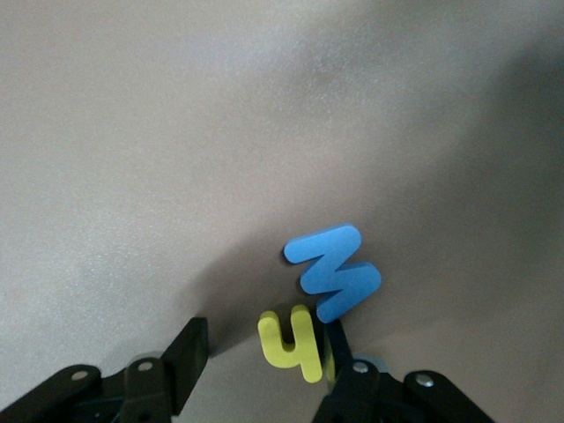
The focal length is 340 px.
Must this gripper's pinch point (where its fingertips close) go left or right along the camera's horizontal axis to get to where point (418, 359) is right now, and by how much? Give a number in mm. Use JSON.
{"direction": "right", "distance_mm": 70}

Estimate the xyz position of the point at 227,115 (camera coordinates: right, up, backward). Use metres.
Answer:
(-0.023, 0.041, -0.139)

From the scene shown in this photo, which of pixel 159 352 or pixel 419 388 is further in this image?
pixel 159 352

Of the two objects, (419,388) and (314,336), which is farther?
(314,336)

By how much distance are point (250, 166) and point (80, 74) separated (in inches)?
3.07

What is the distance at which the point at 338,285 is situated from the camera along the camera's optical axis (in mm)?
142

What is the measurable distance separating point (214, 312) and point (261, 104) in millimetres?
91

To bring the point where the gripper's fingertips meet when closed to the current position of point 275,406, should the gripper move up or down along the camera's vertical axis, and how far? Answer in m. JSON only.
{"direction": "down", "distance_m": 0.026}

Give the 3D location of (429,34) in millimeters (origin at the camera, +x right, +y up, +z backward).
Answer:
(58, 72, -135)

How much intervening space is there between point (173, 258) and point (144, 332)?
3.7cm

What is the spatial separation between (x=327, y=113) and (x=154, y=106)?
0.231ft

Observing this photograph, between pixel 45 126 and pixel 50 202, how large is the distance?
0.031 metres

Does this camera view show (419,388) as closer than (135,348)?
Yes

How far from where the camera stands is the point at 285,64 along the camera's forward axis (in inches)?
5.38

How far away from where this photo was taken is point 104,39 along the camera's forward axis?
135mm

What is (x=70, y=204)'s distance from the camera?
5.67 inches

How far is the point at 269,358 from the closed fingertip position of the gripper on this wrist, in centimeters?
1.9

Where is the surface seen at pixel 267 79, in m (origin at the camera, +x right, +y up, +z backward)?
(-0.007, 0.055, -0.137)

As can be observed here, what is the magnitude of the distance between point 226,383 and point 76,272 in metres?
0.083

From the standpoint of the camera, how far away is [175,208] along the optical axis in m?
0.144

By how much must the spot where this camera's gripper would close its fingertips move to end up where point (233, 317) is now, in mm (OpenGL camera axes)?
(-12, 17, 14)

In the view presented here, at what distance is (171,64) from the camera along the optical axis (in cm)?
13.7

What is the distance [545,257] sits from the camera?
0.147 metres

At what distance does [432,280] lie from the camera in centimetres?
14.8

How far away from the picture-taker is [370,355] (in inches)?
6.01
